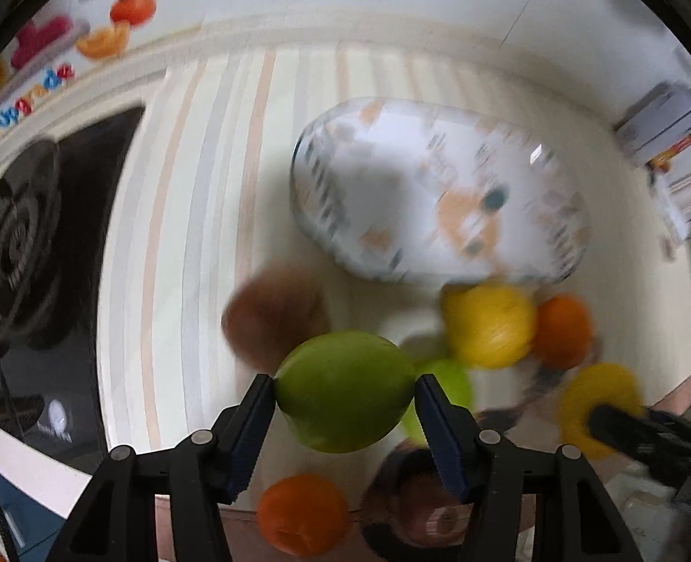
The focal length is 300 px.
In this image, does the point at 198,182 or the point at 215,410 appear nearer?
the point at 215,410

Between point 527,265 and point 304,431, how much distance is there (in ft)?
0.719

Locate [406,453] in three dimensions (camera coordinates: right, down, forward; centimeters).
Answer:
(4.7, 13.0, 19.4)

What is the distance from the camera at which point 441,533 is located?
0.436 feet

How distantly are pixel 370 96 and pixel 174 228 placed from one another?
0.745 ft

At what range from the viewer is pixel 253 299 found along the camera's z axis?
6.03 inches

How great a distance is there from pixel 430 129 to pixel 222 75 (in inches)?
9.41

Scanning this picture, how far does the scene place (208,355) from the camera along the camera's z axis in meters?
0.197

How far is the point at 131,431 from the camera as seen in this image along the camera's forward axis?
17.6cm

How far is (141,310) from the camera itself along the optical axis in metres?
0.199

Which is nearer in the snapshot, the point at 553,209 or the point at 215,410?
the point at 215,410

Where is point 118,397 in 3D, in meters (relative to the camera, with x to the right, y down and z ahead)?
(-0.194, 0.095, 0.180)

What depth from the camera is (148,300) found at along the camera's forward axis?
0.659 ft

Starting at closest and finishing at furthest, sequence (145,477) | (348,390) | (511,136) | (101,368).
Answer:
(145,477) → (348,390) → (101,368) → (511,136)

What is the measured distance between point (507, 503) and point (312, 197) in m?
0.207

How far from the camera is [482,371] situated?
21.2cm

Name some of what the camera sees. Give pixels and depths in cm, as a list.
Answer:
- apple (344, 391): 9.8 cm

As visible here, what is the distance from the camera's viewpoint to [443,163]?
0.240 m
